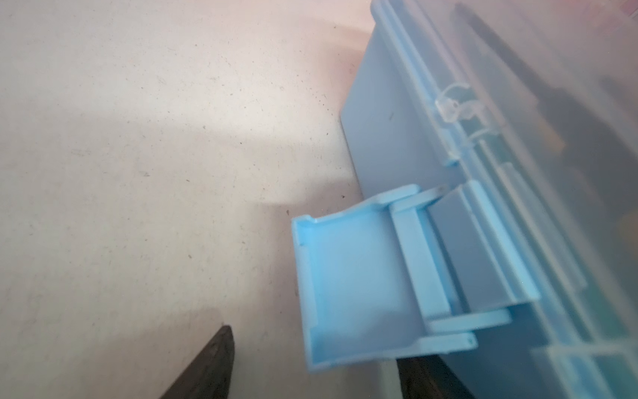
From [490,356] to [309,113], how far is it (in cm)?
15.3

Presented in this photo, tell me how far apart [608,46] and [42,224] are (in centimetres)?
19.2

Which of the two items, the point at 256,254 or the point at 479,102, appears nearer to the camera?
the point at 479,102

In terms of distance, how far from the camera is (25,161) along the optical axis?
107mm

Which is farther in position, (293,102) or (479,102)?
(293,102)

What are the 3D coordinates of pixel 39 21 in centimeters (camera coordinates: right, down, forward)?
(-16.5, -9.8, 14.4)

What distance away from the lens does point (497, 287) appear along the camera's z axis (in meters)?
0.066

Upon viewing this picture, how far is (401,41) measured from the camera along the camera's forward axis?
0.109 m

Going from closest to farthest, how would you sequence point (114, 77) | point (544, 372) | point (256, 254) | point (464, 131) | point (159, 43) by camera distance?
point (544, 372), point (464, 131), point (256, 254), point (114, 77), point (159, 43)

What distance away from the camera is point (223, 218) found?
12.2 centimetres

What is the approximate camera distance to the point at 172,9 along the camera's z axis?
0.186 metres

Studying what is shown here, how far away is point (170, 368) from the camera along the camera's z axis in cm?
8.9

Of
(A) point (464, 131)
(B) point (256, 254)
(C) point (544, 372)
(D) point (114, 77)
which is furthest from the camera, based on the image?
(D) point (114, 77)

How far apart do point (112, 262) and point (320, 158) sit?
0.114m

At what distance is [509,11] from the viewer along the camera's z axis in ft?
0.265

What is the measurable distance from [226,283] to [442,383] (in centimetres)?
8.5

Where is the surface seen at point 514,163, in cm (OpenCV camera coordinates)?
(5.5, -0.9, 7.2)

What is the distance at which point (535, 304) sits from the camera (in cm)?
6.3

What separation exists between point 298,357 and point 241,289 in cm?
3.6

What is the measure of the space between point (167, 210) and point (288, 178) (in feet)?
0.205

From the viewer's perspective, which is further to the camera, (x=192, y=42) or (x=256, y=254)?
(x=192, y=42)

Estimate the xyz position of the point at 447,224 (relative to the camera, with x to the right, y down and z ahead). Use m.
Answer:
(0.039, 0.007, 0.079)

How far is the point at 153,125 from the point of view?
13.4cm
